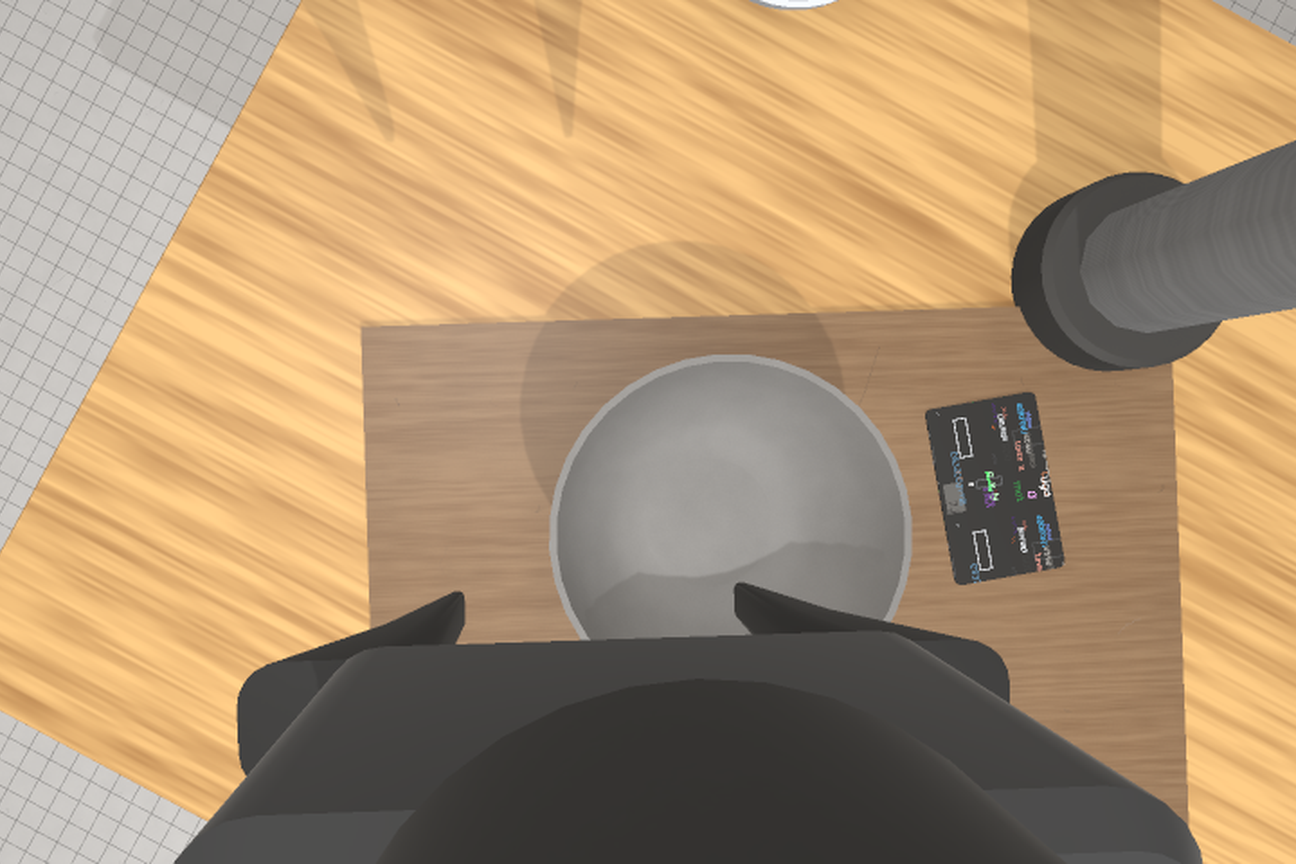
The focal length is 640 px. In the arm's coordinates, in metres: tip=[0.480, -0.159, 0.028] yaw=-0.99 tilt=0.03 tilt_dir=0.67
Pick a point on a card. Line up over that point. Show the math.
Card: at (994, 488)
Spot straight below the gripper: (582, 533)
Gap right in the picture ≈ 0.200 m
Gap up in the picture ≈ 0.013 m
Picture right, in the arm's axes = (cos(yaw), sin(yaw)) = (cos(-0.99), sin(-0.99)) = (0.549, -0.836)
Picture up, in the arm's axes = (-sin(yaw), cos(yaw)) = (0.836, 0.549)
Move = gap right × picture right + gap up × picture up = 0.200 × (0.549, -0.836) + 0.013 × (0.836, 0.549) = (0.121, -0.160) m
New position = tip + move = (0.480, -0.159) + (0.121, -0.160) = (0.601, -0.319) m
Distance to move = √(0.121² + (-0.160)²) = 0.201 m
Lined up before moving (within 0.02 m)? 0.201 ≥ 0.02, so no
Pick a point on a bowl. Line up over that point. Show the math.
Bowl: at (726, 503)
Spot straight below the gripper: (582, 533)
Gap right in the picture ≈ 0.069 m
Gap up in the picture ≈ 0.010 m
Picture right, in the arm's axes = (cos(yaw), sin(yaw)) = (cos(-0.99), sin(-0.99)) = (0.549, -0.836)
Picture up, in the arm's axes = (-sin(yaw), cos(yaw)) = (0.836, 0.549)
Move = gap right × picture right + gap up × picture up = 0.069 × (0.549, -0.836) + 0.010 × (0.836, 0.549) = (0.046, -0.052) m
New position = tip + move = (0.480, -0.159) + (0.046, -0.052) = (0.526, -0.211) m
Distance to move = √(0.046² + (-0.052)²) = 0.069 m
Lined up before moving (within 0.02 m)? 0.069 ≥ 0.02, so no
